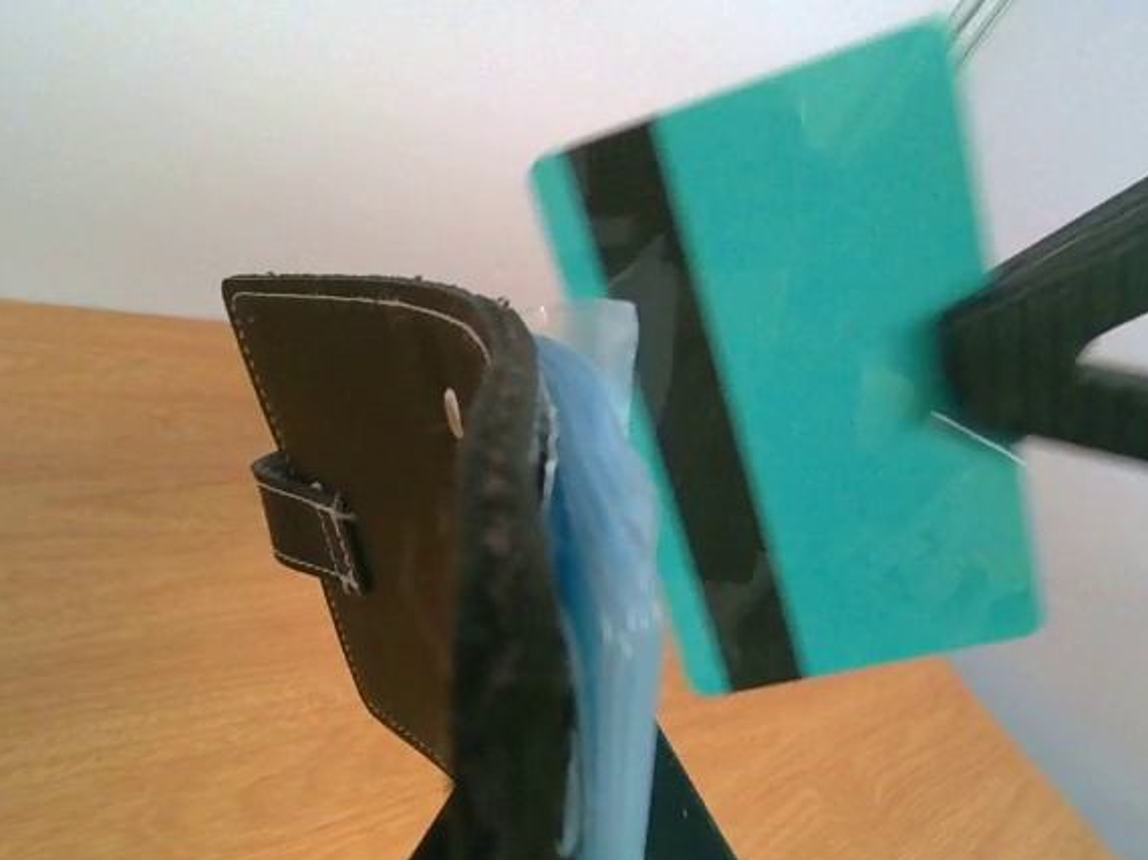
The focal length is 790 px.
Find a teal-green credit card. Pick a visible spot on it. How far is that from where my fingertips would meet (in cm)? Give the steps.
Where the fingertips would meet: at (574, 756), depth ≈ 9.5 cm
Teal-green credit card: at (784, 222), depth ≈ 10.1 cm
Forward = object depth − fingertip depth = 10.1 − 9.5 = 0.6 cm
Right of the fingertips ≈ 2.7 cm
Down from the fingertips ≈ -6.7 cm
Straight-line distance = √(forward² + right² + down²) = √(0.6² + 2.7² + (-6.7)²) = 7.2 cm
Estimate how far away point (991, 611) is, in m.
0.11
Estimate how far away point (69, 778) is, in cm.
31.7
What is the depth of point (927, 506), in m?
0.11
